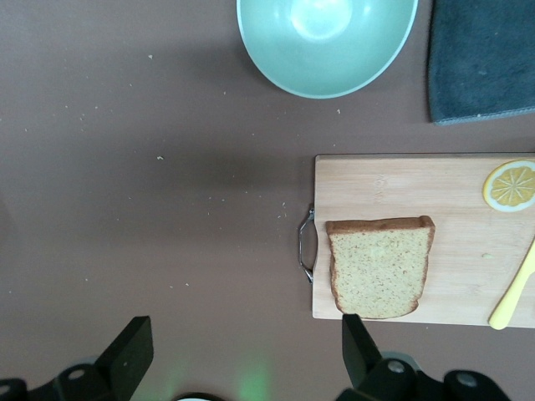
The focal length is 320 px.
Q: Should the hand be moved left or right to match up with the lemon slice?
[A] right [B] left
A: A
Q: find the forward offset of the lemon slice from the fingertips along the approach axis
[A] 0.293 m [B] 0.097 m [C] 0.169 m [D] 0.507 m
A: C
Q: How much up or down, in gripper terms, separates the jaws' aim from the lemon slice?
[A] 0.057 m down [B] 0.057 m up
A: B
